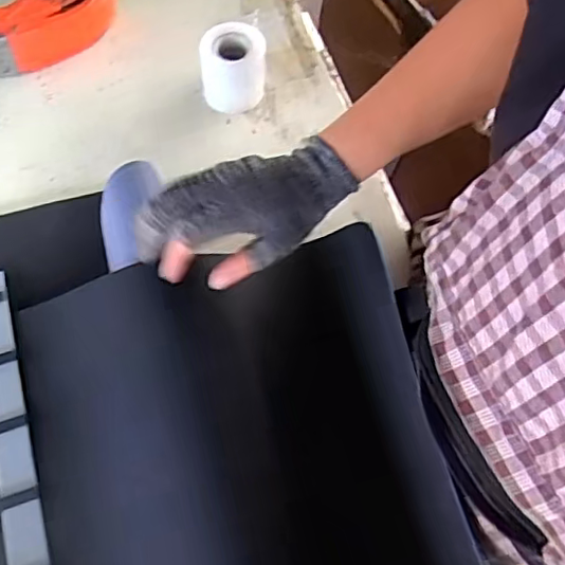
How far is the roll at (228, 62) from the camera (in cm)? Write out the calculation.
Endpoints: (233, 21), (233, 115)
True size ~ 9.6 cm
Apparent size = 115 - 21 = 94 px
Focal length ~ 630 px
Distance from the camera = focal length * true size / apparent size = 630 * 9.6 / 94 = 64.3 cm
